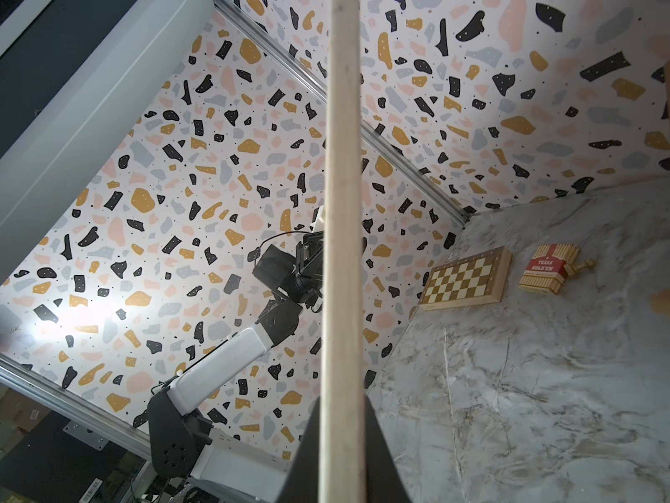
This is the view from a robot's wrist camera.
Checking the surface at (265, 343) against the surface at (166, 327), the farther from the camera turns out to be the surface at (166, 327).
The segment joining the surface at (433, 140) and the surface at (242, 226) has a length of five hundred seventy-seven millimetres.
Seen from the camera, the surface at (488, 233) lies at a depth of seven hundred forty millimetres.
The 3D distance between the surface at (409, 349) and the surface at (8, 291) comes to one thousand eighteen millimetres.
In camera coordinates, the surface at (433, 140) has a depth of seven hundred forty millimetres.
